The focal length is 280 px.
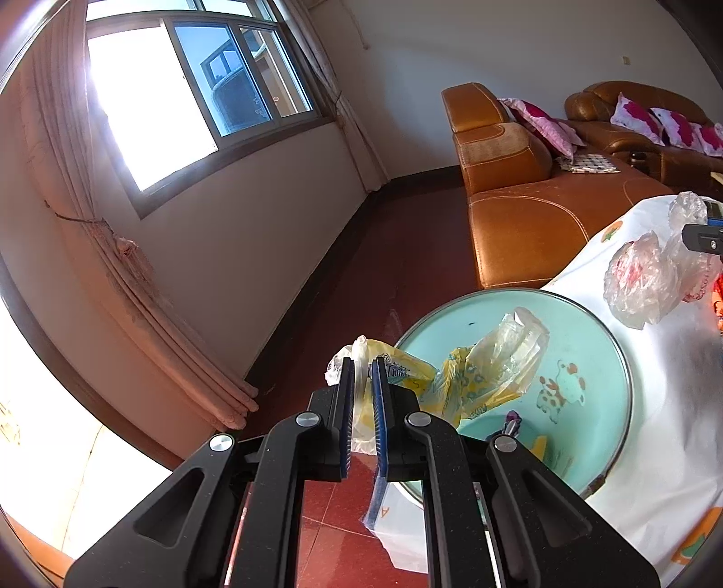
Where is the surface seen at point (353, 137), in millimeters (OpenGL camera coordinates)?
(-70, 1379, -2129)

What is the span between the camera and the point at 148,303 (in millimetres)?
619

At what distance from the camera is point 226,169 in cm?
106.7

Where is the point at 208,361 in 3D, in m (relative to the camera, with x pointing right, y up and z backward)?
(-0.491, -0.205, -0.780)

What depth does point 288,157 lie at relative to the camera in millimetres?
1482

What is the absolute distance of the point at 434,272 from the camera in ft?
4.620

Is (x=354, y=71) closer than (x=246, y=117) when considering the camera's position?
No

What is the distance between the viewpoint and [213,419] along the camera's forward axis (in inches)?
33.04

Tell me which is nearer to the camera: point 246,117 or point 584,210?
point 584,210

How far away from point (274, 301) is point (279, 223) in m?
0.414

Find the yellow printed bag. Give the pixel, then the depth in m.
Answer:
(452, 380), 0.128 m

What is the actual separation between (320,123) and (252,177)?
0.984 metres

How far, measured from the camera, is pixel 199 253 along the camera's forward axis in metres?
0.943

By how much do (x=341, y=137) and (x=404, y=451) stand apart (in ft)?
8.157

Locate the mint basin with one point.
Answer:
[601,344]

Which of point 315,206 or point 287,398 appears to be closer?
point 287,398

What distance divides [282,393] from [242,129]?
4.452 ft

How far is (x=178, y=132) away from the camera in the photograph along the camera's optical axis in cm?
87.2

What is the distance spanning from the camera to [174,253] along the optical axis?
0.837 meters
